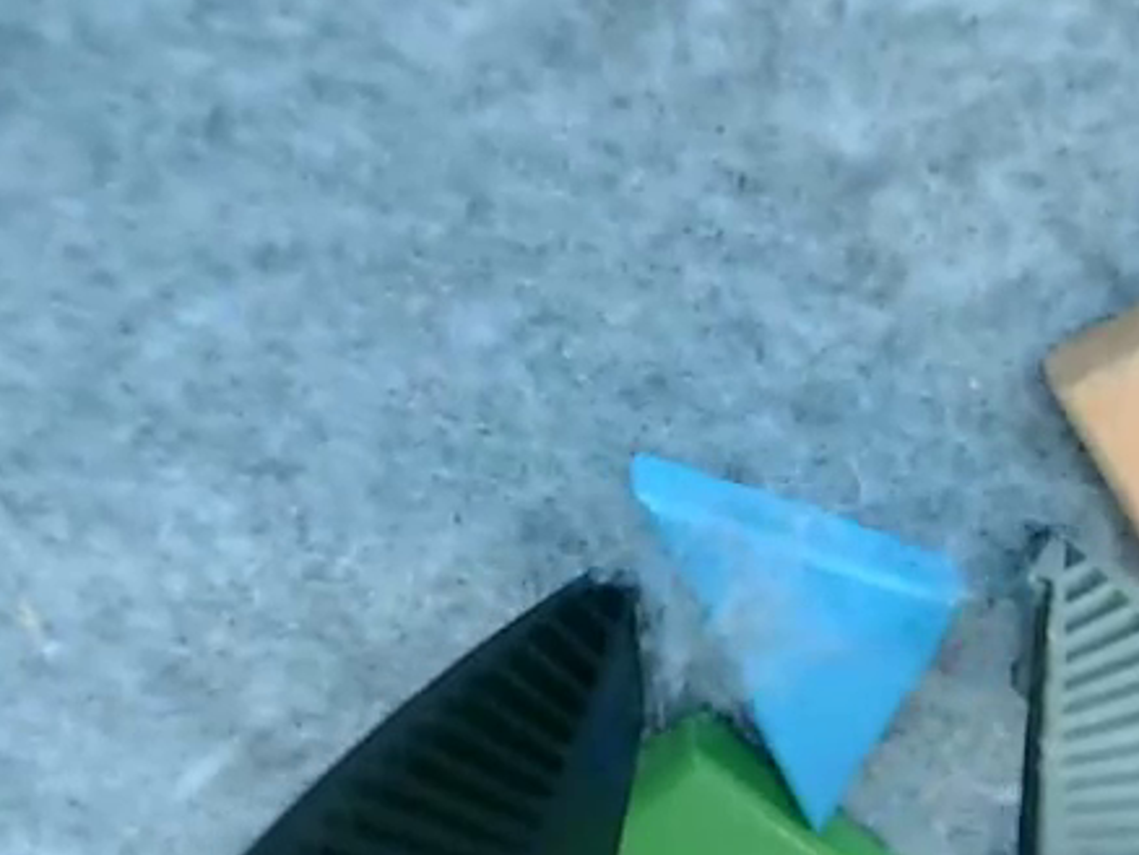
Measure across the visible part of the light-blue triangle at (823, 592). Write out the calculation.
Physical size ≈ 2.1 cm
Edges: (728, 642), (912, 546)
Apparent size = sqrt((912 - 728)^2 + (642 - 546)^2) = 208 px
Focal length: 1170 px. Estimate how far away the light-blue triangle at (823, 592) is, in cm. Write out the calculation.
Distance = focal length * physical size / apparent size = 1170 * 2.1 / 208 = 11.8 cm
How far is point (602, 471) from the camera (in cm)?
11.4
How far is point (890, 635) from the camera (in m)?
0.12
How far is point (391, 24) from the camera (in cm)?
9.5
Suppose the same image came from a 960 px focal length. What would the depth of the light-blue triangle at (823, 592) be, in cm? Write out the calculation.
Distance = focal length * physical size / apparent size = 960 * 2.1 / 208 = 9.7 cm
